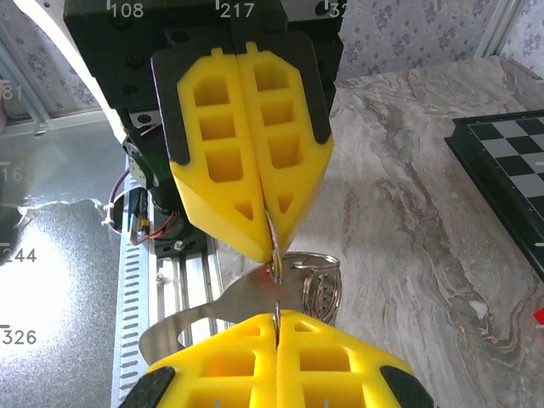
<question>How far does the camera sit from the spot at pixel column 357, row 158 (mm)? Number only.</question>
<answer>558</answer>
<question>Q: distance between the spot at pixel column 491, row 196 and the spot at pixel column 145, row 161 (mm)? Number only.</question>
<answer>479</answer>
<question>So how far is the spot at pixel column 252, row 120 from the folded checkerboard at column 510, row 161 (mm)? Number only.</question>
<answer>521</answer>
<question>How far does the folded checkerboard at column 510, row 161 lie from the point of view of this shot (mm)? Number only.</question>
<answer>482</answer>
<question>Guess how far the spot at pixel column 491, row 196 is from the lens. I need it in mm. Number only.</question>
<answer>481</answer>
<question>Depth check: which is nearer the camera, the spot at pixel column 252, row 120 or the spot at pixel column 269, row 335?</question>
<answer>spot at pixel column 269, row 335</answer>
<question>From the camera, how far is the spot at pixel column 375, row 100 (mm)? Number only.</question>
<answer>663</answer>
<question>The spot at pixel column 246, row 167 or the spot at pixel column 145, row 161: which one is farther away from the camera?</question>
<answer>spot at pixel column 145, row 161</answer>
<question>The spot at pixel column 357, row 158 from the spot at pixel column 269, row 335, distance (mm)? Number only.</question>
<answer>513</answer>
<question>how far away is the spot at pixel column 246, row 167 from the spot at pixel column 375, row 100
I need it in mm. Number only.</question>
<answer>633</answer>
